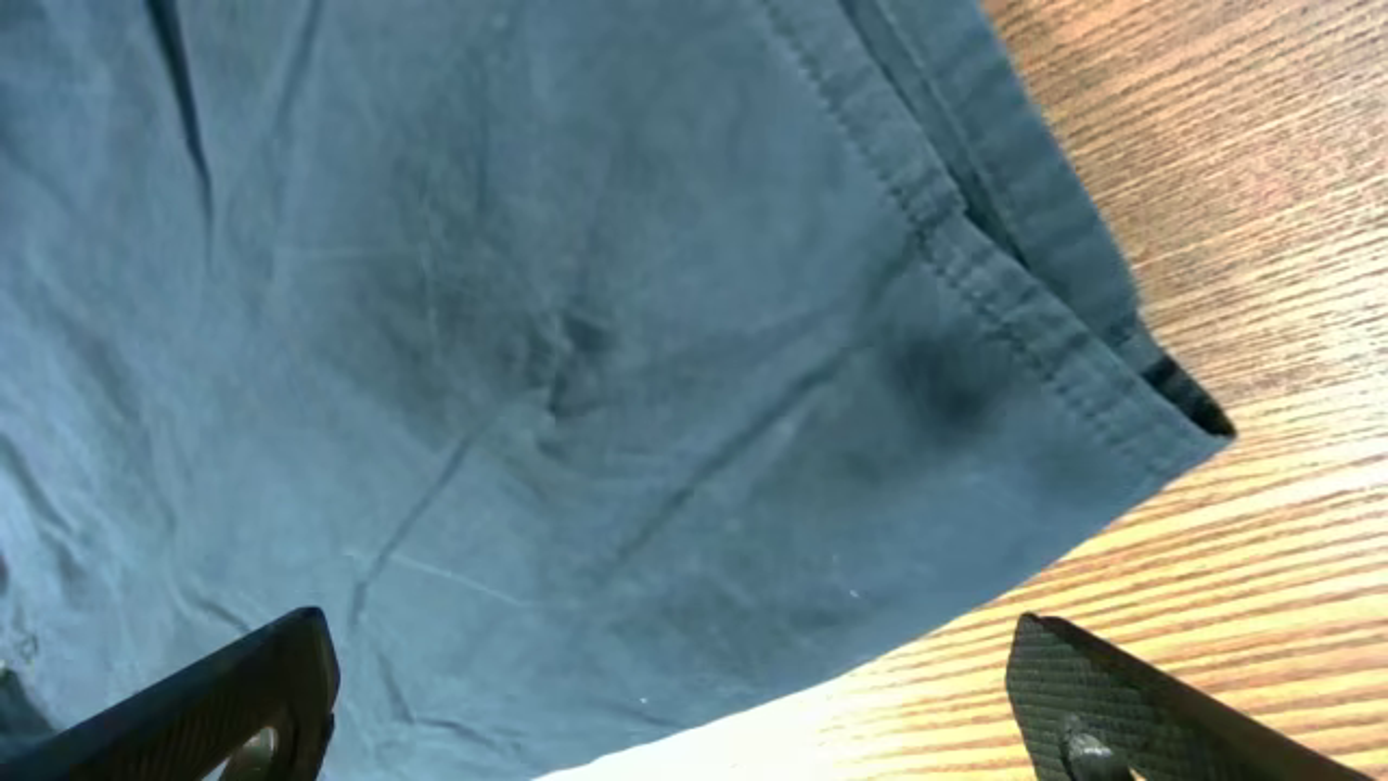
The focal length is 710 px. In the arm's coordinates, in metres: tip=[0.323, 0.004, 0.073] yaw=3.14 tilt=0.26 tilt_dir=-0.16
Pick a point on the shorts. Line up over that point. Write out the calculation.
Shorts: at (651, 348)
Going straight down, the gripper lands at: (772, 420)
Gap right in the image ≈ -0.029 m
Gap up in the image ≈ 0.015 m
Image right, in the arm's axes = (cos(yaw), sin(yaw)) = (cos(3.14), sin(3.14)) = (-1.000, 0.002)
Image up, in the arm's axes = (-sin(yaw), cos(yaw)) = (-0.002, -1.000)
Move = gap right × image right + gap up × image up = -0.029 × (-1.000, 0.002) + 0.015 × (-0.002, -1.000) = (0.029, -0.015) m
Target = tip + move = (0.323, 0.004) + (0.029, -0.015) = (0.352, -0.011) m
Distance to move = √(0.029² + (-0.015)²) = 0.033 m
Already lined up (within 0.02 m)? 0.033 ≥ 0.02, so no
